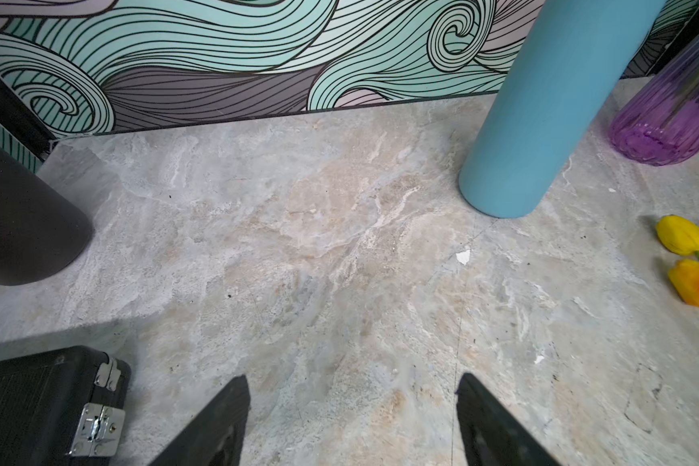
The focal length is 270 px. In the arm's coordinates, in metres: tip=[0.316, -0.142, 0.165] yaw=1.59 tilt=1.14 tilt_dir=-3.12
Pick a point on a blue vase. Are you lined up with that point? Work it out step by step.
Blue vase: pixel (589, 30)
Where the gripper would land if it went straight down: (354, 426)
Error right in the image ≈ 0.167 m
Error up in the image ≈ 0.200 m
Image right, in the arm's axes = (cos(yaw), sin(yaw)) = (cos(1.59), sin(1.59)) = (-0.019, 1.000)
Image up, in the arm's axes = (-sin(yaw), cos(yaw)) = (-1.000, -0.019)
Move = error right · image right + error up · image up = 0.167 · (-0.019, 1.000) + 0.200 · (-1.000, -0.019) = (-0.203, 0.163) m
Goal = tip + move = (0.316, -0.142) + (-0.203, 0.163) = (0.113, 0.021) m
Length of the move = √((-0.203)² + 0.163²) = 0.260 m
Lined up (within 0.02 m)? 0.260 ≥ 0.02, so no
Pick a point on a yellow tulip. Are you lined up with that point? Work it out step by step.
Yellow tulip: pixel (673, 228)
Where the gripper would land if it went straight down: (354, 426)
Error right in the image ≈ 0.367 m
Error up in the image ≈ 0.174 m
Image right, in the arm's axes = (cos(yaw), sin(yaw)) = (cos(1.59), sin(1.59)) = (-0.019, 1.000)
Image up, in the arm's axes = (-sin(yaw), cos(yaw)) = (-1.000, -0.019)
Move = error right · image right + error up · image up = 0.367 · (-0.019, 1.000) + 0.174 · (-1.000, -0.019) = (-0.181, 0.364) m
Goal = tip + move = (0.316, -0.142) + (-0.181, 0.364) = (0.135, 0.222) m
Length of the move = √((-0.181)² + 0.364²) = 0.407 m
Lined up (within 0.02 m)? 0.407 ≥ 0.02, so no
